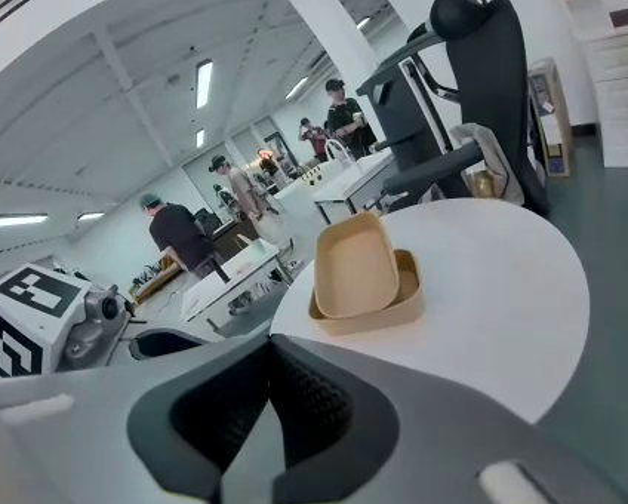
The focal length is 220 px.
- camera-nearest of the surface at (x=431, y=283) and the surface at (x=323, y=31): The surface at (x=431, y=283)
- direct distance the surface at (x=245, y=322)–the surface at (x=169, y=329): 1.44 meters
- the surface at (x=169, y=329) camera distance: 0.17 meters
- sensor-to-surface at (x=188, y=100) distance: 2.91 meters
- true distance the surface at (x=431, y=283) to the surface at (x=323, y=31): 2.04 meters
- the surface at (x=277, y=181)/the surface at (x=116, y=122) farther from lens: The surface at (x=277, y=181)
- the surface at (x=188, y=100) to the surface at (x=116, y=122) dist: 1.34 meters
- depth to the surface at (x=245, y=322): 1.51 meters
